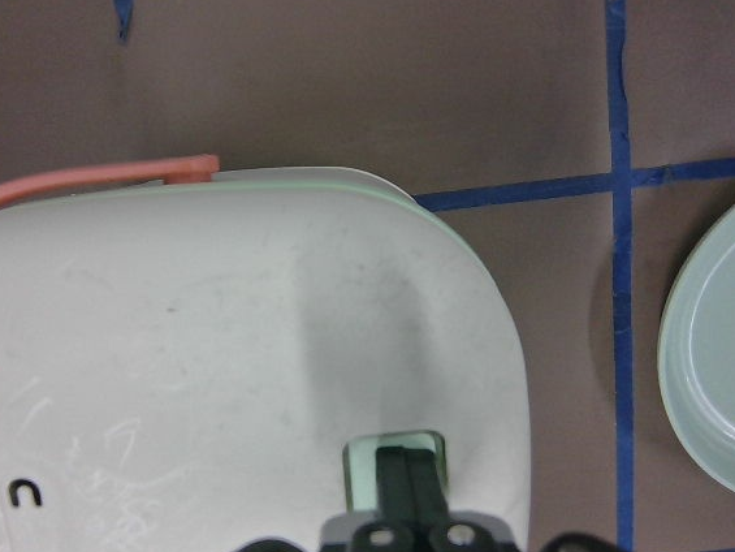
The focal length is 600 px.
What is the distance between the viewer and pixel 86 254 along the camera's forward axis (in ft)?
0.470

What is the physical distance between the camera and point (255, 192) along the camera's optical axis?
15.3cm

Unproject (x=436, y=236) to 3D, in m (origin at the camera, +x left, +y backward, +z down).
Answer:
(-0.017, -0.151, -0.010)

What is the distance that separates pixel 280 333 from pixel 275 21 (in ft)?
0.694

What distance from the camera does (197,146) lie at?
12.30 inches

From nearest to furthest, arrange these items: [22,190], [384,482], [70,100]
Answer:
1. [384,482]
2. [22,190]
3. [70,100]

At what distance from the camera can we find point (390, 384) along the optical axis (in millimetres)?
146

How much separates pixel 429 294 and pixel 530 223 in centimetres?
19.6

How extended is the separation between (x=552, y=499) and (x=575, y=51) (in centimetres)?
25.6

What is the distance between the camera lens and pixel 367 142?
1.027ft

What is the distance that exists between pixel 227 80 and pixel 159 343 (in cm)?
20.0

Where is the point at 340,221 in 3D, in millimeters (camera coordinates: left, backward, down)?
(7, -145, -13)

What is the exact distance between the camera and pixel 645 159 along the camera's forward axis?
317mm

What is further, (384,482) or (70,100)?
(70,100)

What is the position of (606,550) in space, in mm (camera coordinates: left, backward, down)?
(-43, -108, 49)

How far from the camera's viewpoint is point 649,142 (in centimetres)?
31.5

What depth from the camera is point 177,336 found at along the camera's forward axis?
0.467 feet

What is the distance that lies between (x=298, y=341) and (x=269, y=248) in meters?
0.023

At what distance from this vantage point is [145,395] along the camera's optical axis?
0.475 ft

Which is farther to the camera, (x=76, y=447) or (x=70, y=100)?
(x=70, y=100)

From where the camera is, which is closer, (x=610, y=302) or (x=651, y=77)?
(x=651, y=77)

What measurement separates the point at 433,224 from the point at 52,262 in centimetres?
9.4

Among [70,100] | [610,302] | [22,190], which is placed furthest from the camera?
[610,302]
